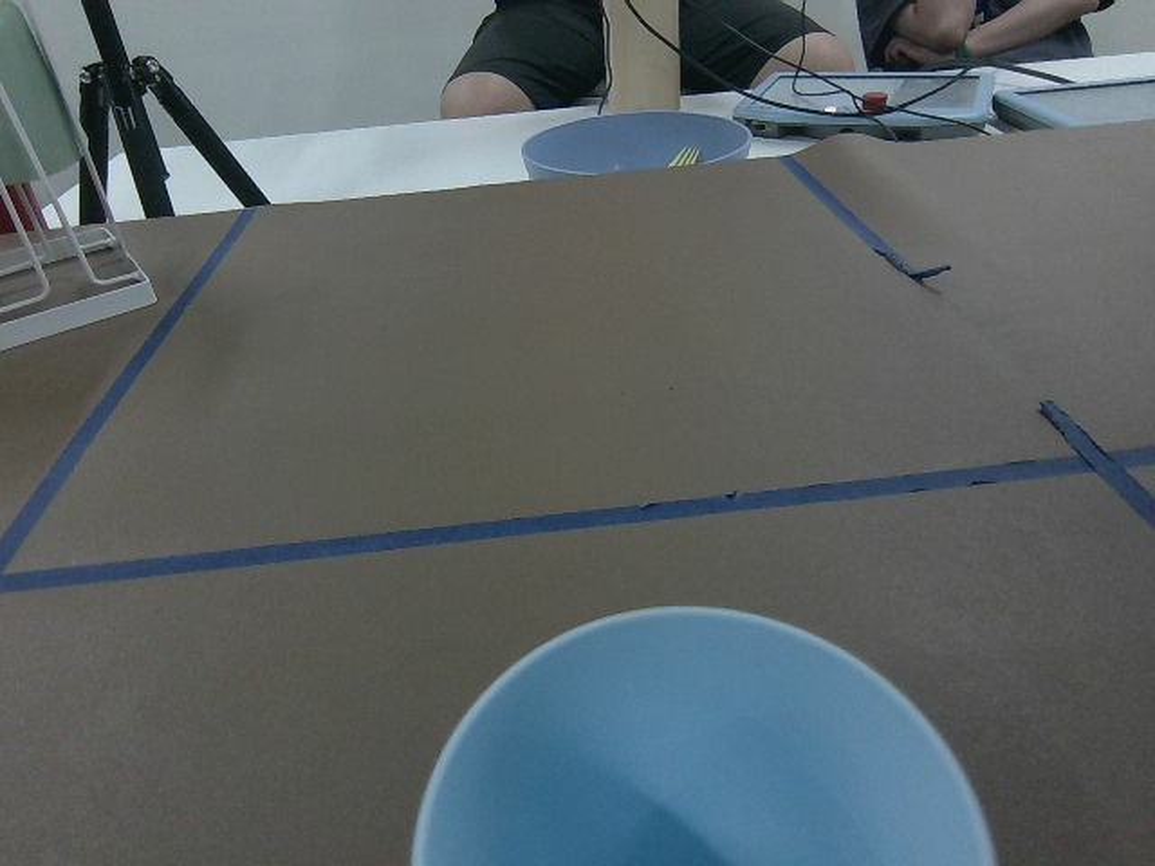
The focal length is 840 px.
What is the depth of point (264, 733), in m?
0.236
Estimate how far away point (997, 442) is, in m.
0.321
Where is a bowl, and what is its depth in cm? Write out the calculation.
Location: (639, 139)
Edges: (522, 152), (748, 130)
Apparent size = sqrt((748 - 522)^2 + (152 - 130)^2) = 227 px
Physical size ≈ 19.7 cm
Depth = focal length * physical size / apparent size = 840 * 19.7 / 227 = 72.9 cm
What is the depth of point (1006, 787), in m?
0.206
